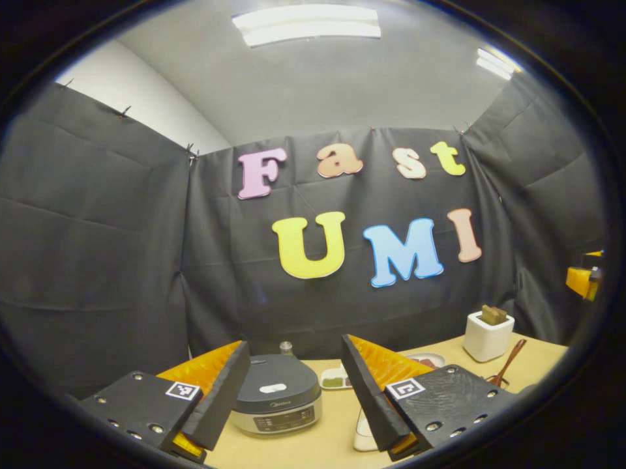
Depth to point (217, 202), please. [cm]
Roughly 113.0 cm.

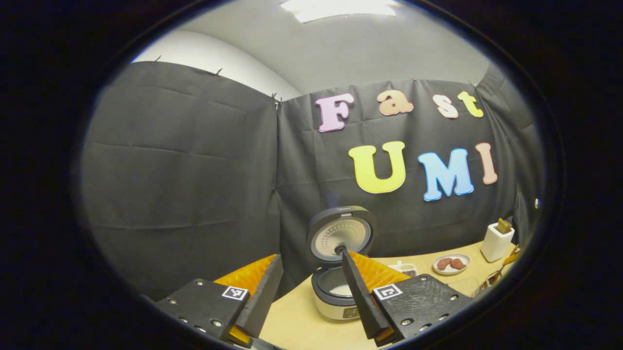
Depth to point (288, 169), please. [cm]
Roughly 112.3 cm.

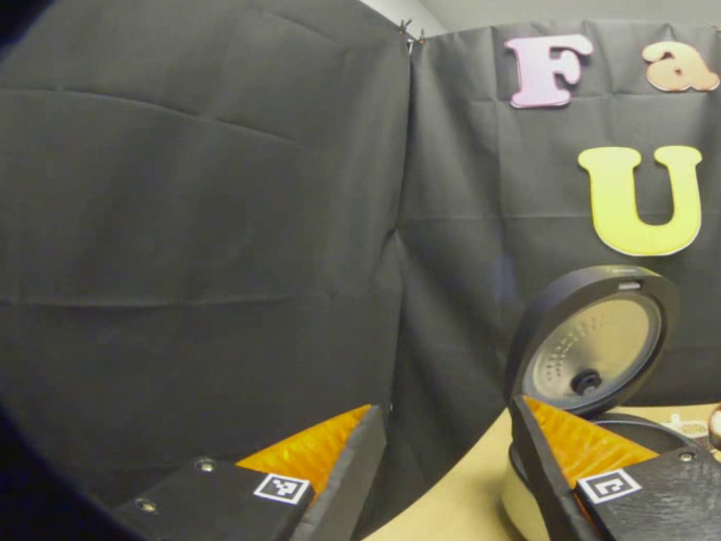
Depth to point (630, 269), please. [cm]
Roughly 29.4 cm.

